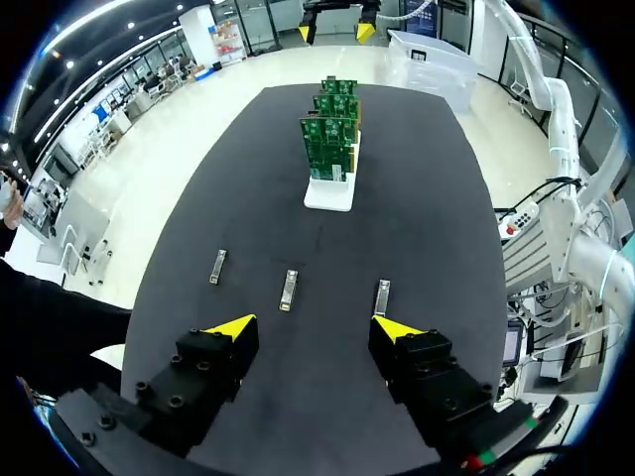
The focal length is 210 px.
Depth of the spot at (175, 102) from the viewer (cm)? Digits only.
316.2
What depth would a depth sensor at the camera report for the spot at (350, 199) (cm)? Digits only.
34.1
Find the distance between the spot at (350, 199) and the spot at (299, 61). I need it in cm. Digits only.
437.7
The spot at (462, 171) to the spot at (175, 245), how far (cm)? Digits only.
62.3
